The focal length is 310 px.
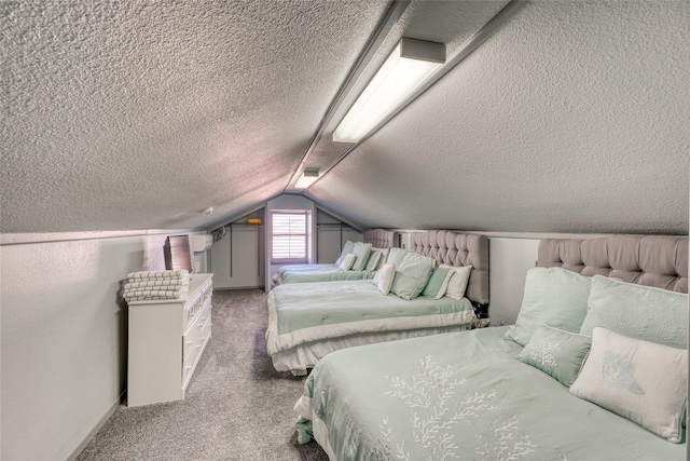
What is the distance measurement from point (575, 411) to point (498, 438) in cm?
41

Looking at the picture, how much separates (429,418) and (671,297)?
1.19 m

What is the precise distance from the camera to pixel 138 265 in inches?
109

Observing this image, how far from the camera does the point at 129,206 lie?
188 cm

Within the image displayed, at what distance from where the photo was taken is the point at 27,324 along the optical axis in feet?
4.63

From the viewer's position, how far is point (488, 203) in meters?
2.38

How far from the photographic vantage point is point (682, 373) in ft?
3.65

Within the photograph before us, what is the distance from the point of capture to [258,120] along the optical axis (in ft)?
4.83

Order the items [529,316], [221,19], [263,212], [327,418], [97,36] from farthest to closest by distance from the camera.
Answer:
[263,212], [529,316], [327,418], [221,19], [97,36]

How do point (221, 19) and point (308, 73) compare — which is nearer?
point (221, 19)

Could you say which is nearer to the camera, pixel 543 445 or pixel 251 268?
pixel 543 445

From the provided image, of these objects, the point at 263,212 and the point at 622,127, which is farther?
the point at 263,212

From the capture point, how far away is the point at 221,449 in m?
1.83

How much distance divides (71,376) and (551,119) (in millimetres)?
2764

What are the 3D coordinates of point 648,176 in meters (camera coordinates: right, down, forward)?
(1.35, -0.24, 1.37)

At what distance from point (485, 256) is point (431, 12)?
2.60 meters

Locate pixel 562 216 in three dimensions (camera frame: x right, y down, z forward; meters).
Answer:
(1.47, -0.09, 2.08)

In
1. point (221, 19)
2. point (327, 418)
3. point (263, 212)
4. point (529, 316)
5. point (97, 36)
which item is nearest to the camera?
point (97, 36)

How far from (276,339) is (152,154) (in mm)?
1920

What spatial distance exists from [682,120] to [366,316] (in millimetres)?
2366

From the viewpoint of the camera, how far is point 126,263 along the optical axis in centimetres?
253

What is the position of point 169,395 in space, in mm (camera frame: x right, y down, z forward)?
(-1325, 1247, 2326)

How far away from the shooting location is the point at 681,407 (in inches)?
44.1
